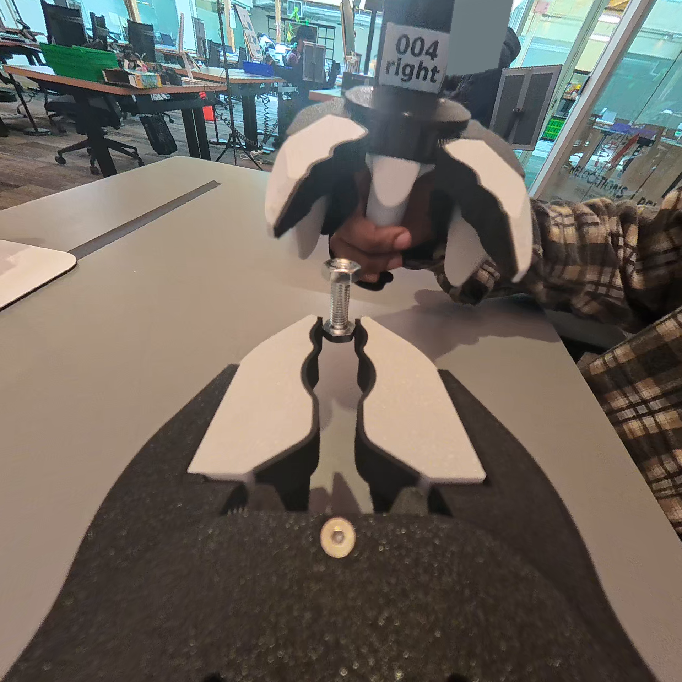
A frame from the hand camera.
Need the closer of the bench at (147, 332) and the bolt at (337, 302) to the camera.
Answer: bolt
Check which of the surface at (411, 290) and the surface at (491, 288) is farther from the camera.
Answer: surface at (411, 290)
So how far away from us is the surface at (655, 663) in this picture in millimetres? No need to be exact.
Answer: 145
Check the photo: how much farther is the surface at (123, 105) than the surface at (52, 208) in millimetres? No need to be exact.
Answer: 1362
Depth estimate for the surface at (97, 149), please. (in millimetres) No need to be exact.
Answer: 1900
